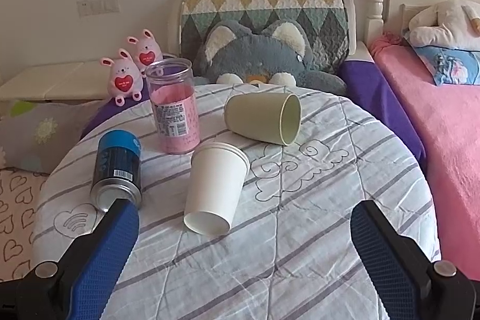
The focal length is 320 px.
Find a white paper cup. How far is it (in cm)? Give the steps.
Position in the image: (216, 189)
Edge pixels: (198, 233), (226, 143)
Span in pixels = √((226 − 198)² + (233 − 143)²) = 94 px
Real span ≈ 11.2 cm
Distance = focal length × real span / span in pixels = 320 × 11.2 / 94 = 38.1 cm
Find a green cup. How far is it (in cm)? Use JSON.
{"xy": [263, 118], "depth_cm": 47.2}
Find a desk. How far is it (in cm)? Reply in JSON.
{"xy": [301, 285], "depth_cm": 28.8}
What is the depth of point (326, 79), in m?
1.065
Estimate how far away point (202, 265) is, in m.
0.320
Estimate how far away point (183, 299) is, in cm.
28.2
